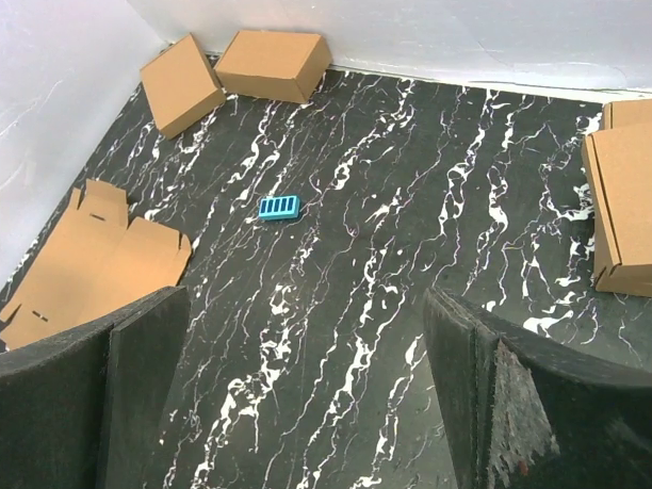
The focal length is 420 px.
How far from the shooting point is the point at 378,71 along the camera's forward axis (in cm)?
64.6

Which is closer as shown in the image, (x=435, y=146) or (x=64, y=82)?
(x=435, y=146)

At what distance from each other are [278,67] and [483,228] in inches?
15.97

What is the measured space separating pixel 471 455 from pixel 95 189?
847 mm

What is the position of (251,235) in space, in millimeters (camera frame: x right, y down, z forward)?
(-108, -12, 613)

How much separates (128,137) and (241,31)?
308 millimetres

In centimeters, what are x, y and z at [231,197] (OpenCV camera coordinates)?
(-14.8, -7.4, 65.9)

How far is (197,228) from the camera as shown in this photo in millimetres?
660

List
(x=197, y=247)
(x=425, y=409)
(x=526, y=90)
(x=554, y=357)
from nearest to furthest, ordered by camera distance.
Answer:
1. (x=554, y=357)
2. (x=425, y=409)
3. (x=526, y=90)
4. (x=197, y=247)

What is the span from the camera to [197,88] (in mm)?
752

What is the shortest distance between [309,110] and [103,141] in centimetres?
46.9

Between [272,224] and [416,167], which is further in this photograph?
[272,224]

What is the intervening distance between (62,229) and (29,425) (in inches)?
33.64

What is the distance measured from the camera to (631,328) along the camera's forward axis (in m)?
0.397

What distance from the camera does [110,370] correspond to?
0.091m

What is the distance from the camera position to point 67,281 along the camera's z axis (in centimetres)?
72.5

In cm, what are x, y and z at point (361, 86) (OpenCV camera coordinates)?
(5.5, -24.4, 64.7)

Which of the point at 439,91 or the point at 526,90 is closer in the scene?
the point at 526,90

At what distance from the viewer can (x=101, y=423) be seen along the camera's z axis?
0.290ft

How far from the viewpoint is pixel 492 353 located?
89 mm

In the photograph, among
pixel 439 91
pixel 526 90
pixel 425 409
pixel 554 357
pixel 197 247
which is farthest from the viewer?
pixel 197 247

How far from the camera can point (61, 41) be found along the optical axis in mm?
774

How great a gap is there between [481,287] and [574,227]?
119 millimetres
